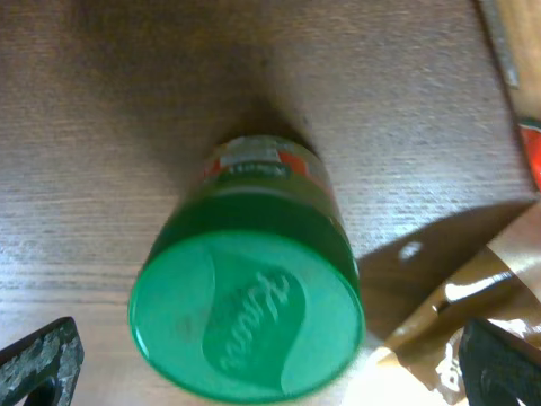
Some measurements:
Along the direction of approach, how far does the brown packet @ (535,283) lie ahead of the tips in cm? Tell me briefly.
Still 5.9 cm.
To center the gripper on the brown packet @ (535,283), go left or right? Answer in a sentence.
That's right.
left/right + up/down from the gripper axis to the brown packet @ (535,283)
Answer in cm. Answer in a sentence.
It's 11.6 cm to the right and 2.8 cm down in the gripper's frame.
